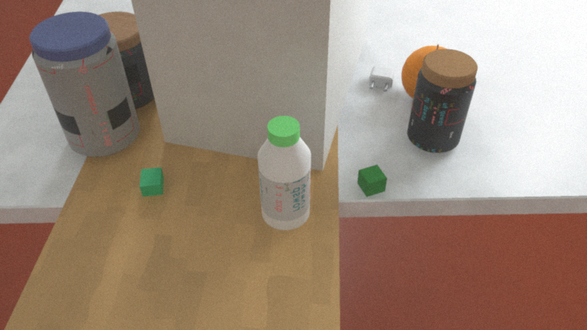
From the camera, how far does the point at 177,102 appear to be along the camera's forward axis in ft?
1.978

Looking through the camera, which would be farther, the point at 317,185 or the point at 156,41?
the point at 317,185

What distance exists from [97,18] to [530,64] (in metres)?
0.592

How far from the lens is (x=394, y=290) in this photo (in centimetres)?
143.2

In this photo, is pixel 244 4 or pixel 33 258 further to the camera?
pixel 33 258

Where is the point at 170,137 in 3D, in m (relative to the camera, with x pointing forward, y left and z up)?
(0.646, 0.150, 0.034)

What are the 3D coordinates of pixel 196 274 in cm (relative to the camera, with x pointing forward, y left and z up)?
(51.8, 9.4, -10.7)

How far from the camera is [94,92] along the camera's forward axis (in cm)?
57.0

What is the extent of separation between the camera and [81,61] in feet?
1.786

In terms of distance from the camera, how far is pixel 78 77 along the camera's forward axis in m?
0.551

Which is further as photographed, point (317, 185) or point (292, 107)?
point (317, 185)

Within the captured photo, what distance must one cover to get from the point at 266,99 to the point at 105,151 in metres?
0.210

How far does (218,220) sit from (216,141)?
110 mm

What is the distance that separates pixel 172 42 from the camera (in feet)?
1.790

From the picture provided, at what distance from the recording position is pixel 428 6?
89.4 centimetres

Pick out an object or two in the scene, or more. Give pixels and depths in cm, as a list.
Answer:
- block (371, 180): 57.4 cm
- bottle (284, 175): 49.7 cm
- plug (381, 78): 71.9 cm
- jar (86, 82): 55.8 cm

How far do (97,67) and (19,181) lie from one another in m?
0.172

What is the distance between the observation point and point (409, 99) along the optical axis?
2.342 feet
